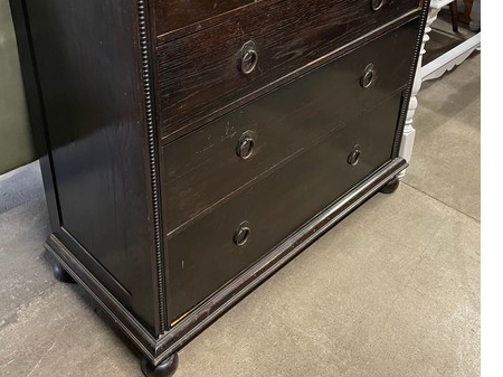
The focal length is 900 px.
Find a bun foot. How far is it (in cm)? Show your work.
Location: (160, 368)
Edges: (142, 371), (178, 365)
Size in the image = √((178 - 142)² + (371 - 365)²) = 36 px
Actual size ≈ 8.9 cm
Distance = focal length · actual size / size in the image = 900 · 8.9 / 36 = 222.5 cm
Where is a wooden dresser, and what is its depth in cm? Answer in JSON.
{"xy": [218, 62], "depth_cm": 193.5}
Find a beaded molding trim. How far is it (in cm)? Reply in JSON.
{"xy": [151, 130], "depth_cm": 187.6}
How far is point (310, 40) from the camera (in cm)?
215.5
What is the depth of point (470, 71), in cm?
368.1
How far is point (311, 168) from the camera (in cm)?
241.7
